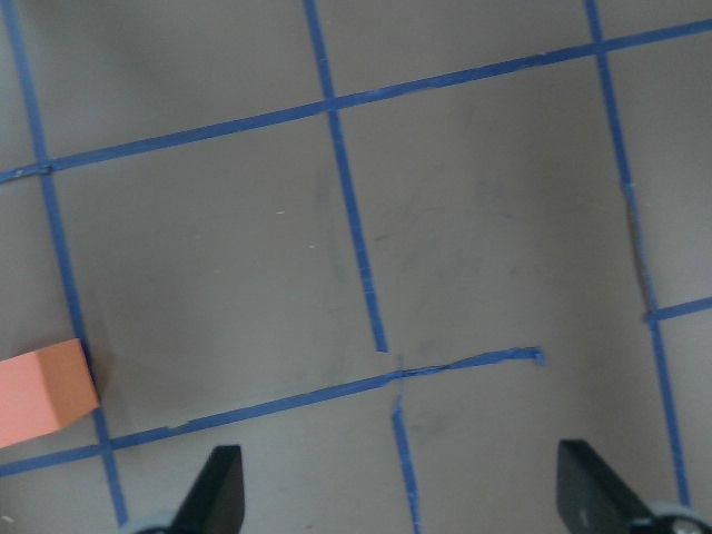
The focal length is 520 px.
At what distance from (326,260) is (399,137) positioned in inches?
4.79

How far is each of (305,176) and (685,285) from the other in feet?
1.137

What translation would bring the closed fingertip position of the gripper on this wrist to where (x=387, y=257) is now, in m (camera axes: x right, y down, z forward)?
(0.013, -0.067, 0.280)

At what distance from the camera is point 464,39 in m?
0.437

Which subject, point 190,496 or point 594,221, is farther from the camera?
point 594,221

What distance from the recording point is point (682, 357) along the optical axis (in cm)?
45.6

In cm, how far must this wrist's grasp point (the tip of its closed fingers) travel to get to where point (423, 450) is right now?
30.8

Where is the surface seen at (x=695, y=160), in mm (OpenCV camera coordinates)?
(296, -95, 450)

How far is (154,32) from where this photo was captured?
425 millimetres

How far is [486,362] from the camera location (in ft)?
1.469

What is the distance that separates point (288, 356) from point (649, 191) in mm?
343

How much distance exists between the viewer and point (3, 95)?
421mm

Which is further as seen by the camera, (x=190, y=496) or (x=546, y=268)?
(x=546, y=268)

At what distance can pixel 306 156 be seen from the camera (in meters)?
0.434

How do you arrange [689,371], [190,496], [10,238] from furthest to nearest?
[689,371]
[10,238]
[190,496]

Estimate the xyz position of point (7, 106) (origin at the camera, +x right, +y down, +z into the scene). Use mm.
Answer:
(-288, -134, 422)

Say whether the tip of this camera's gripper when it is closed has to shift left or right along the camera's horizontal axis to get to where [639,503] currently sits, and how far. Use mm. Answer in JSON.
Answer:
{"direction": "right", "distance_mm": 49}

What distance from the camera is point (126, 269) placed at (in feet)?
1.413

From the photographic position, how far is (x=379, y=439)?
446mm

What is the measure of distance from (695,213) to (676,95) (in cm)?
10.4

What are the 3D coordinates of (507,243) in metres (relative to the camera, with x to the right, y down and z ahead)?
(0.129, -0.022, 0.445)

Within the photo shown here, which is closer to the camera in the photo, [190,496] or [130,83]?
[190,496]

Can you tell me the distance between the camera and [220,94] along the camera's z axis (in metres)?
0.429

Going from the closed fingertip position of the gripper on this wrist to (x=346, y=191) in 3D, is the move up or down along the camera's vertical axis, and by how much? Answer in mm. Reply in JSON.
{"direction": "up", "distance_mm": 123}

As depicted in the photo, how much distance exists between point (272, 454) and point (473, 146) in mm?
315

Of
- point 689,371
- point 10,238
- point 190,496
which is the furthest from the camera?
point 689,371

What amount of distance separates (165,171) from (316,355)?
0.653 feet
